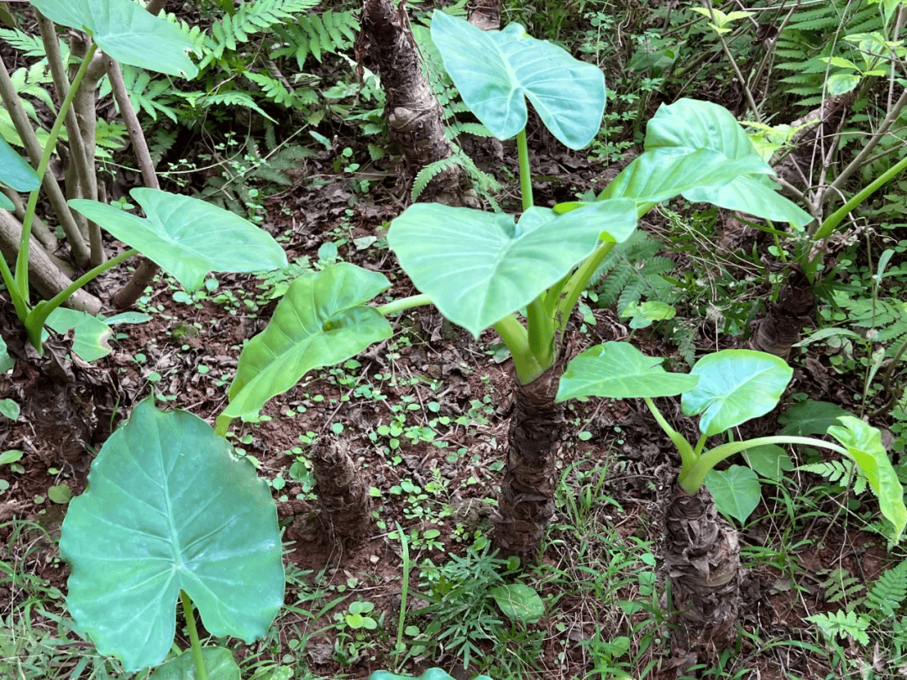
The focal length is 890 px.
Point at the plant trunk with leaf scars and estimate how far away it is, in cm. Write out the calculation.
Pixel: (530, 467)
Edges: (517, 554), (550, 369)
Size in pixels = sqrt((550 - 517)**2 + (554 - 369)**2) = 188 px
Actual size ~ 29.3 cm
Distance from the camera = focal length * actual size / size in pixels = 890 * 29.3 / 188 = 138.7 cm
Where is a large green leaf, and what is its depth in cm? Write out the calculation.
Pixel: (169, 537)
Edges: (158, 663), (180, 412)
Size in pixels = sqrt((180 - 158)**2 + (663 - 412)**2) = 252 px
Actual size ~ 32.7 cm
Distance from the camera = focal length * actual size / size in pixels = 890 * 32.7 / 252 = 115.5 cm
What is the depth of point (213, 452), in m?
1.188
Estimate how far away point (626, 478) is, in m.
1.640
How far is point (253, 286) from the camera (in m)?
2.015
